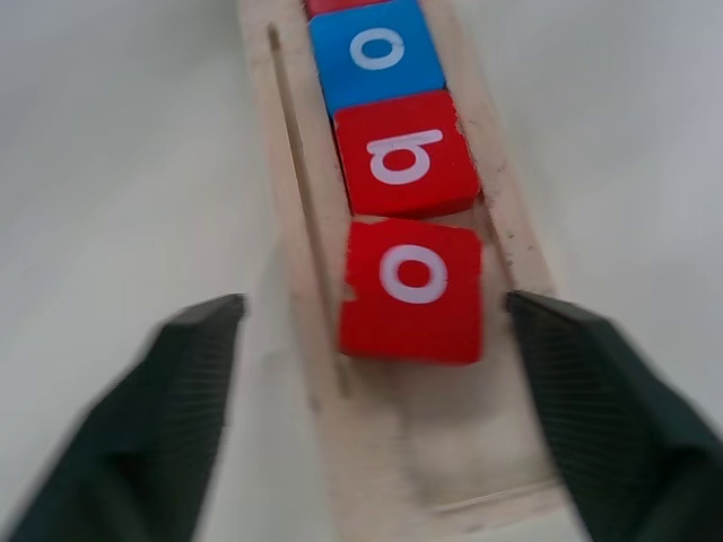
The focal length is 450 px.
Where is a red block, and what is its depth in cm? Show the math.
Pixel: (412, 305)
Edges: (408, 357), (421, 222)
Size in pixels = sqrt((421 - 408)^2 + (357 - 222)^2) = 136 px
Physical size: about 3.0 cm
Distance from the camera = focal length * physical size / size in pixels = 450 * 3.0 / 136 = 9.9 cm
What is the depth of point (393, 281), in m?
0.095
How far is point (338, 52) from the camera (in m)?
0.116
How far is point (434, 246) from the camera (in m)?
0.098
